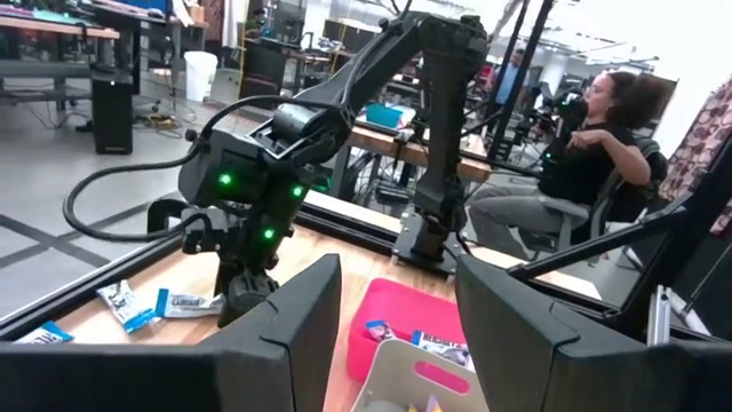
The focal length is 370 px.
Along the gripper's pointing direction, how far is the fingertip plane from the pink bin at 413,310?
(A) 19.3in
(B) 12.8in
B
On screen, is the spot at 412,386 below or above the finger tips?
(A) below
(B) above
A
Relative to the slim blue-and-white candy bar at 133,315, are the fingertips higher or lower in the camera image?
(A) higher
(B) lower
A
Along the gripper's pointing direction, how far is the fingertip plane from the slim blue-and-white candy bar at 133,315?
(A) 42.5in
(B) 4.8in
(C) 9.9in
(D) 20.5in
C
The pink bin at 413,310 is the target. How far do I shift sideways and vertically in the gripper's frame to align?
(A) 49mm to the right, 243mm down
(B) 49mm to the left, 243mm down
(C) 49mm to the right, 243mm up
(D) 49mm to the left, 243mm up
A
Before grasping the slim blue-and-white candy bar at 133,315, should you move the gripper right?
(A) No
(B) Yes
A
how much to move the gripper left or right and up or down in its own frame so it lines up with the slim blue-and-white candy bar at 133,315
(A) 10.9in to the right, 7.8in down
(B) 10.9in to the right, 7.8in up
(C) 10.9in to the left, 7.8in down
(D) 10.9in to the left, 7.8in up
C
